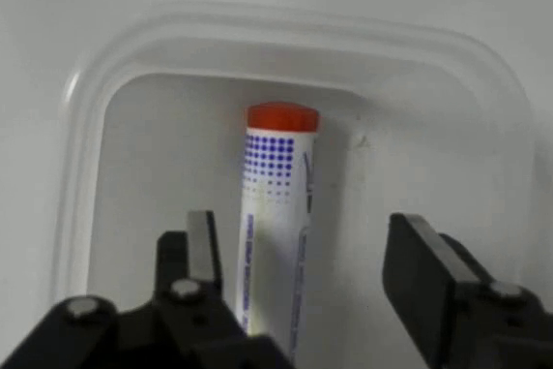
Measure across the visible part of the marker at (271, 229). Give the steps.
Physical size ≈ 1.9 cm
Endpoints: (240, 228), (307, 232)
Apparent size = sqrt((307 - 240)^2 + (232 - 228)^2) = 67 px
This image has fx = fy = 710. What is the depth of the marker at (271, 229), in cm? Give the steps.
Distance = focal length * physical size / apparent size = 710 * 1.9 / 67 = 20.1 cm
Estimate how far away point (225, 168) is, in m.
0.206
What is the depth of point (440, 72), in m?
0.216
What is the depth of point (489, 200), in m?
0.226
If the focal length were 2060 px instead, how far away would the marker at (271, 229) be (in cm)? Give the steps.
Distance = focal length * physical size / apparent size = 2060 * 1.9 / 67 = 58.4 cm
